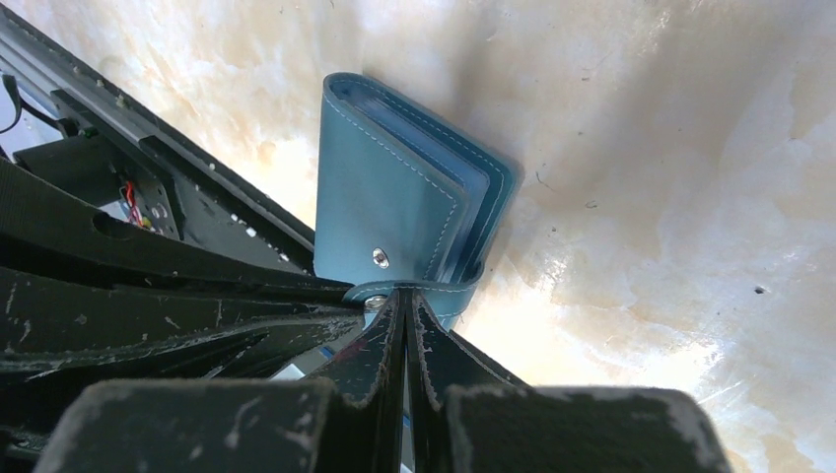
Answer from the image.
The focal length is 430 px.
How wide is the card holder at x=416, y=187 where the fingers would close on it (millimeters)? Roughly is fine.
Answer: 70
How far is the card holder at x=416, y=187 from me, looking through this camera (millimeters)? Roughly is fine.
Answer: 135
